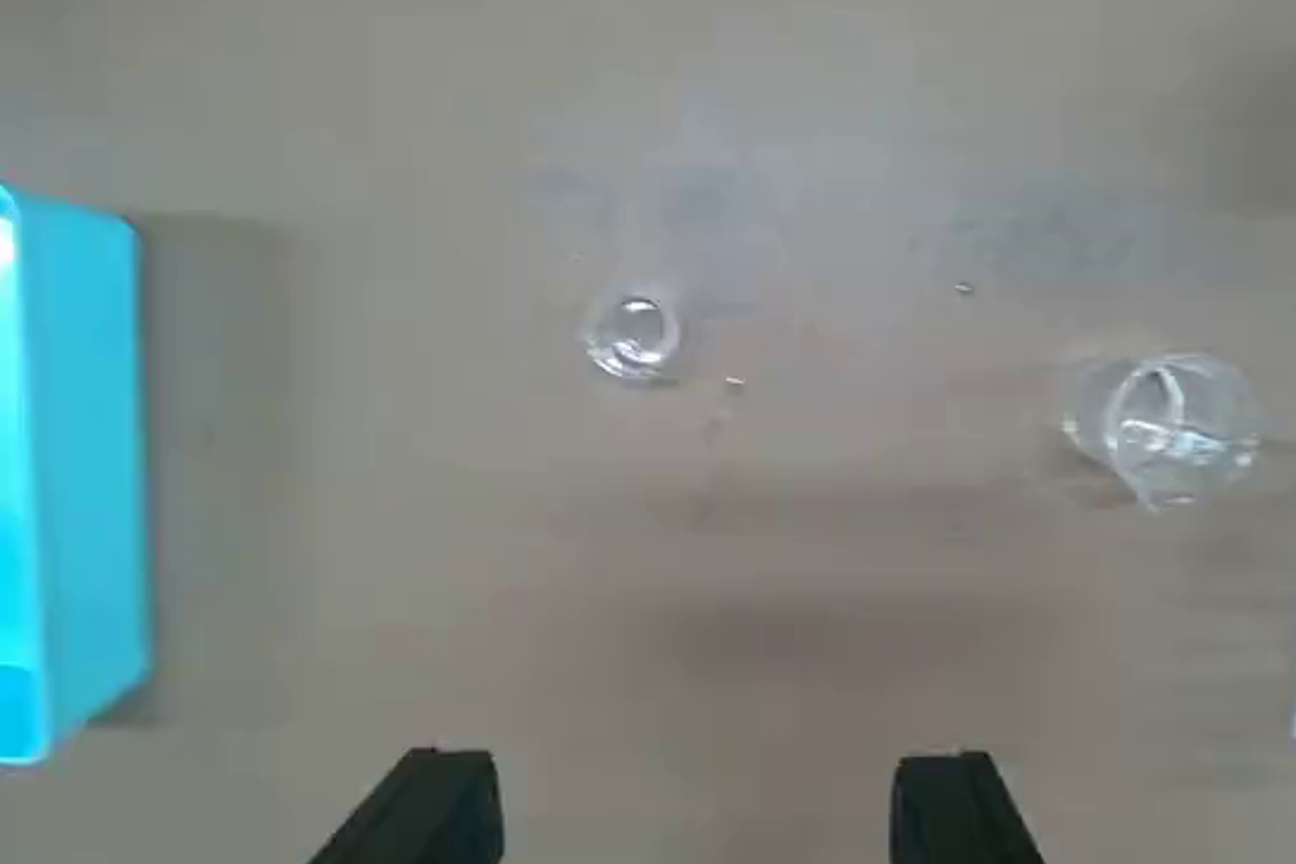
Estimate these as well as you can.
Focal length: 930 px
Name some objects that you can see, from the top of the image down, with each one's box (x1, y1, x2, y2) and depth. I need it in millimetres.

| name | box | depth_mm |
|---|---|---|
| clear plastic cup | [581, 288, 684, 386] | 567 |
| clear plastic cup | [1063, 355, 1260, 512] | 561 |

